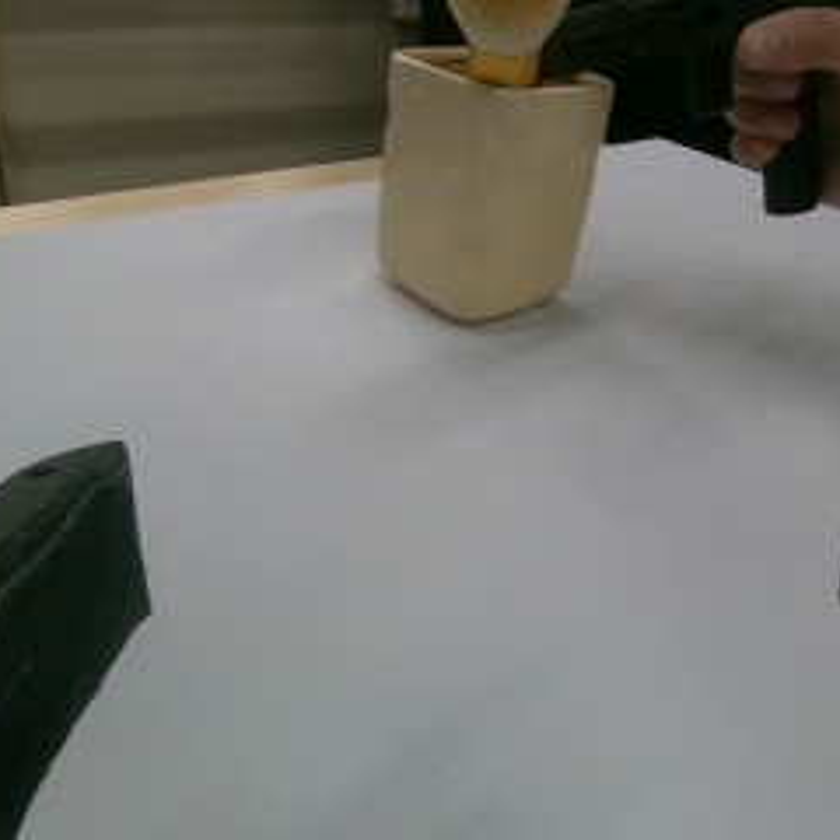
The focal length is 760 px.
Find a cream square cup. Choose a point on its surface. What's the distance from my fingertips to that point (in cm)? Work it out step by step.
Where the fingertips would meet: pixel (481, 471), depth ≈ 11.4 cm
Cream square cup: pixel (491, 148), depth ≈ 31.1 cm
Ahead = object depth − fingertip depth = 31.1 − 11.4 = 19.7 cm
Right of the fingertips ≈ 2.1 cm
Down from the fingertips ≈ -11.9 cm
Total distance = √(ahead² + right² + down²) = √(19.7² + 2.1² + (-11.9)²) = 23.1 cm
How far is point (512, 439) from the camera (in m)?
0.294
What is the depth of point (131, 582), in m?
0.092
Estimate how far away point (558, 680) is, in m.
0.204
